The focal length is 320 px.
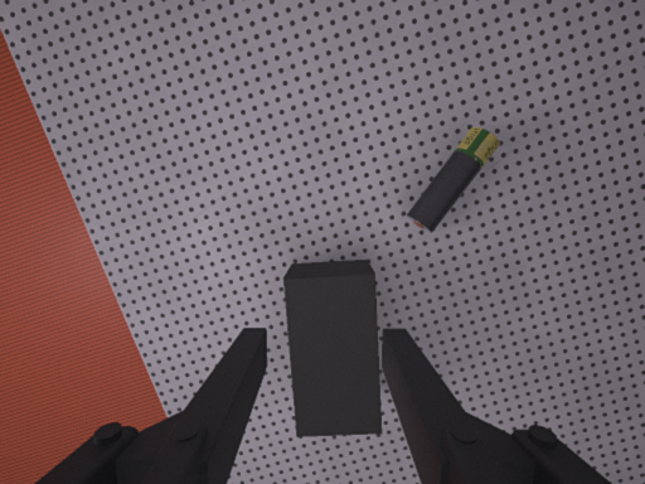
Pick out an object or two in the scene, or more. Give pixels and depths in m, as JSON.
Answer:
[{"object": "battery", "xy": [454, 178], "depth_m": 0.200}, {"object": "box", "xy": [334, 348], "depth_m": 0.194}]

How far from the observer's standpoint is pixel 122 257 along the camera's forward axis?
0.771 ft

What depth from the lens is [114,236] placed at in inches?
9.17

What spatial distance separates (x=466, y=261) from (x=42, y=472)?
4.981 feet

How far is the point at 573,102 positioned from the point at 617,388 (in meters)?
0.212

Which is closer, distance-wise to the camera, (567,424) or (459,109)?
(459,109)

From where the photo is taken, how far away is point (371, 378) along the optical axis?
196 millimetres

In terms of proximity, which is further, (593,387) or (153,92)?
(593,387)

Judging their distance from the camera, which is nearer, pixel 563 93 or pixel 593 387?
pixel 563 93

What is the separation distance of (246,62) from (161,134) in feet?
0.252

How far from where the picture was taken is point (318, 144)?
0.721 ft

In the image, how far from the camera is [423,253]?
22.8 centimetres

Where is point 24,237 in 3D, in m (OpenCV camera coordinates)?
(-0.887, -0.013, 0.940)

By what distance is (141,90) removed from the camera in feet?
0.716

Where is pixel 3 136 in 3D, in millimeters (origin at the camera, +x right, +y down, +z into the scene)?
(-911, -300, 901)

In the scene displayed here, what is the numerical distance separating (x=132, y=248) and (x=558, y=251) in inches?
12.16

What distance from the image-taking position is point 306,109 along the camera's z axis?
217 mm

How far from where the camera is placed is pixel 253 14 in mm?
210
